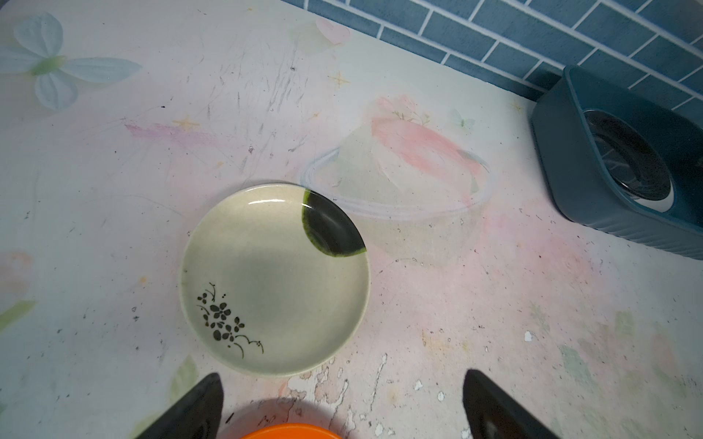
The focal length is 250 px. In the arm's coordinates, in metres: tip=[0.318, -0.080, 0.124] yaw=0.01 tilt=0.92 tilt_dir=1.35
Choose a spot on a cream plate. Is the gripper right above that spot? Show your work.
Cream plate: at (274, 269)
Where the gripper would land: (298, 371)
Error right in the image ≈ -0.025 m
Error up in the image ≈ 0.075 m
Image right, in the arm's axes = (cos(yaw), sin(yaw)) = (cos(0.01), sin(0.01)) = (1.000, 0.010)
Image up, in the arm's axes = (-sin(yaw), cos(yaw)) = (-0.010, 1.000)
Move = error right * image right + error up * image up = -0.025 * (1.000, 0.010) + 0.075 * (-0.010, 1.000) = (-0.026, 0.075) m
Target = tip + move = (0.318, -0.080) + (-0.026, 0.075) = (0.292, -0.005) m
Length of the move = sqrt((-0.026)^2 + 0.075^2) = 0.079 m
Lined up (within 0.02 m)? 0.079 >= 0.02, so no
